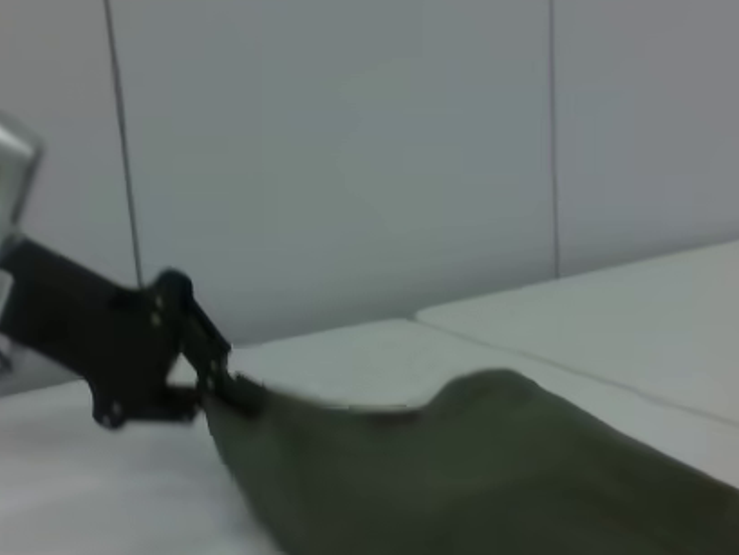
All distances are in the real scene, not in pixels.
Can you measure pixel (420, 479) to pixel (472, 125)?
Measured in 3D, the distance from pixel (420, 479) to pixel (472, 125) is 496mm.
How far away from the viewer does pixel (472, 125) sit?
Along the camera's viewing axis, pixel (472, 125) is 969mm out.
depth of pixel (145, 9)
Relative to the camera, pixel (145, 9) sits at a depth of 817mm.
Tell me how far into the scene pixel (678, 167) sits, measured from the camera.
The z-distance from the camera to pixel (678, 167) is 1081mm.
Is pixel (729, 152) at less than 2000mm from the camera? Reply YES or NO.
YES
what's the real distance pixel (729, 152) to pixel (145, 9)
Taking depth into account, pixel (729, 152) and pixel (145, 9) are 599mm apart.
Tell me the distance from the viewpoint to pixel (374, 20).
The range from the camera to pixel (374, 20) is 906mm.
